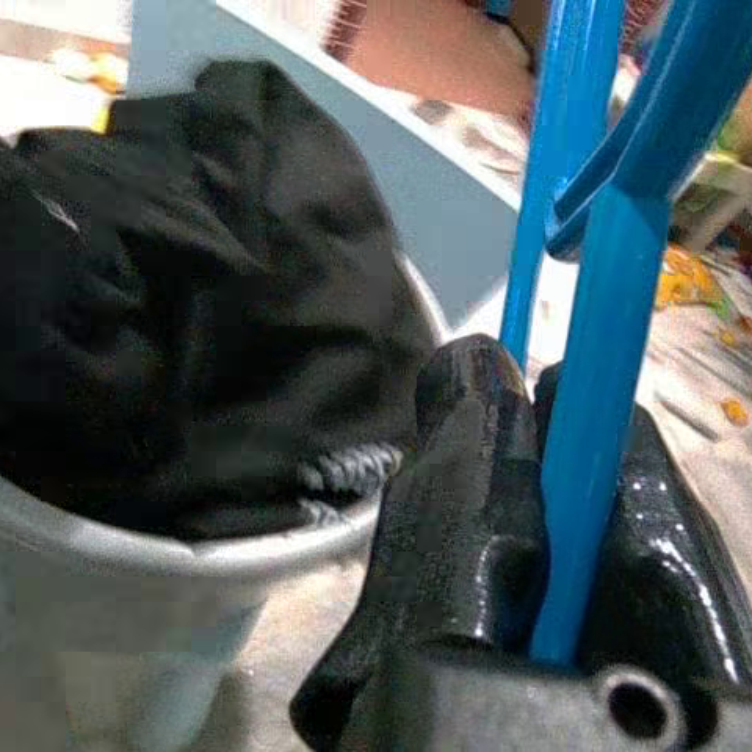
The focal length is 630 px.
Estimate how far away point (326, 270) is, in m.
0.34
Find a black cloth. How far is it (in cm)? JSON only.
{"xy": [193, 317], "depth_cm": 26.7}
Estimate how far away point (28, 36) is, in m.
1.11
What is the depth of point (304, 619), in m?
0.84
